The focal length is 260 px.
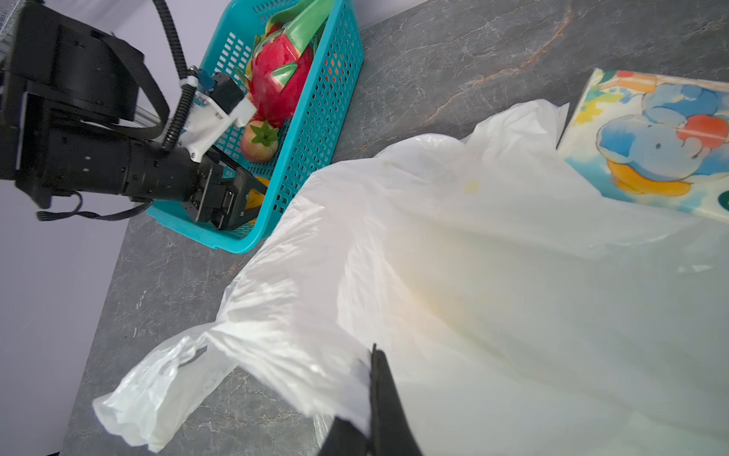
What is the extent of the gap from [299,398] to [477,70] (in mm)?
349

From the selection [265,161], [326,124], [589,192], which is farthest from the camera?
[265,161]

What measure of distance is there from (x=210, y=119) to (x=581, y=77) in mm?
383

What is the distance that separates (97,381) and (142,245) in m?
0.25

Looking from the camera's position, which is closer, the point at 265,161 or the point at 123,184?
the point at 123,184

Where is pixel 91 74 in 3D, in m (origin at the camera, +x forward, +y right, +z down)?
(0.190, -0.207, -0.100)

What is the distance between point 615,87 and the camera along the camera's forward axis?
0.611 ft

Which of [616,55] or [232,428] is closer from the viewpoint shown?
[616,55]

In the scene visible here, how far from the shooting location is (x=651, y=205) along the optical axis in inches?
6.48

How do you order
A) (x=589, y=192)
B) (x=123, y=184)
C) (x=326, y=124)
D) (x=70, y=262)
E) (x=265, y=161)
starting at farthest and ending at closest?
(x=70, y=262)
(x=265, y=161)
(x=326, y=124)
(x=123, y=184)
(x=589, y=192)

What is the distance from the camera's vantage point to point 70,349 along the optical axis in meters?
0.53

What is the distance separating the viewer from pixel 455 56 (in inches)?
12.72

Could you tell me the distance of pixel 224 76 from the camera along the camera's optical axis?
0.27 metres

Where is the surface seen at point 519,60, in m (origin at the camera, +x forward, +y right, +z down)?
(0.285, 0.169, -0.165)

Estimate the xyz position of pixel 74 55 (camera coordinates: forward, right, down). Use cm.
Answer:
(18.2, -20.9, -10.9)

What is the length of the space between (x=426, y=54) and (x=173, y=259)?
1.811 ft

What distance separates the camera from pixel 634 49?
0.24 meters

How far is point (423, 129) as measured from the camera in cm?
31.7

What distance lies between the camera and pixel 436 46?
13.44 inches

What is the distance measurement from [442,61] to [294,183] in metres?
0.24

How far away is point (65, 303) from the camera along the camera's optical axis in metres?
0.53

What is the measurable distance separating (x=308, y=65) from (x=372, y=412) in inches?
15.11

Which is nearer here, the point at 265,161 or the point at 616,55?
the point at 616,55
